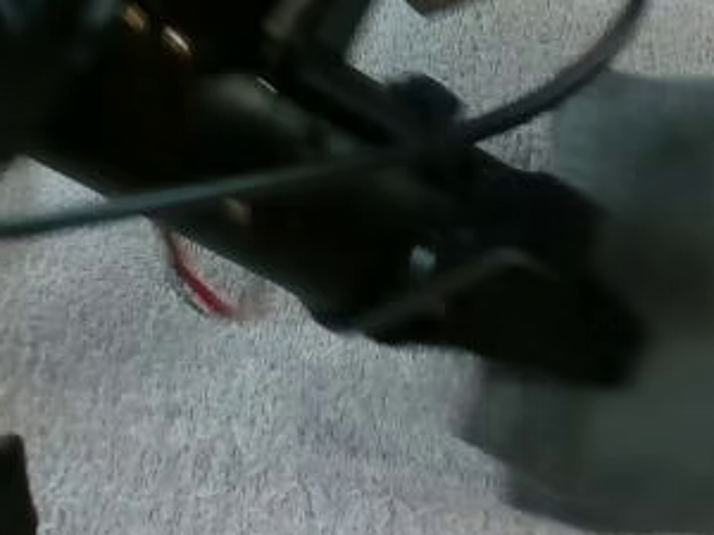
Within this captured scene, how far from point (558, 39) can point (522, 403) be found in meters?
0.136

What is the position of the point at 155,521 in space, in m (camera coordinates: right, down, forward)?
(-0.067, 0.085, 0.492)

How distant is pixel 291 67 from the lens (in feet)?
1.146

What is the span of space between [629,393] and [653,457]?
0.022m

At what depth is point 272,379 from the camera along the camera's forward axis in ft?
1.632

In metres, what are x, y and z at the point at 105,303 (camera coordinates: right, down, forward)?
(-0.091, 0.013, 0.535)

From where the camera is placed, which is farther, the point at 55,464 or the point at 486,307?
the point at 55,464

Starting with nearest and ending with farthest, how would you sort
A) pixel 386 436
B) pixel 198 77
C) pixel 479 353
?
pixel 198 77 → pixel 479 353 → pixel 386 436

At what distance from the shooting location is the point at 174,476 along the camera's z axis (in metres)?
0.496

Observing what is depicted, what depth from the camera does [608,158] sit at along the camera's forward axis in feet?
1.590

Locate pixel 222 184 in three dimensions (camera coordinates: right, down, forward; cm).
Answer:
(-3.2, -2.0, 34.6)

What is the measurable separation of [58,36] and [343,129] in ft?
0.247

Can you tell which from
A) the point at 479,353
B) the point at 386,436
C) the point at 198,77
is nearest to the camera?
the point at 198,77

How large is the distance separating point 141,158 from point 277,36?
44 mm

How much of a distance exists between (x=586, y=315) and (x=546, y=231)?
0.043 m

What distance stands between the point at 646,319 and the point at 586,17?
0.391 ft

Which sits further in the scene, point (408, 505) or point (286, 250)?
point (408, 505)

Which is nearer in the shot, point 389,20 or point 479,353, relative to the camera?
point 479,353

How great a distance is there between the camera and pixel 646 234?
468 mm

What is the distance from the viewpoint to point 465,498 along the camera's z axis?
45.6 centimetres

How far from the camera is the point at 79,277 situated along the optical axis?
0.543m

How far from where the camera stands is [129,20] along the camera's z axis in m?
0.328

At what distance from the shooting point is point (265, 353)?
502mm
